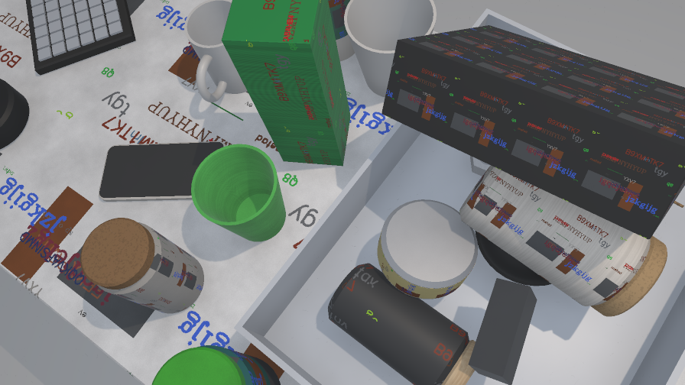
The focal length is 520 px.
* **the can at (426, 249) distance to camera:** 440 mm
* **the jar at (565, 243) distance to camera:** 392 mm
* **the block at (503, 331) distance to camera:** 400 mm
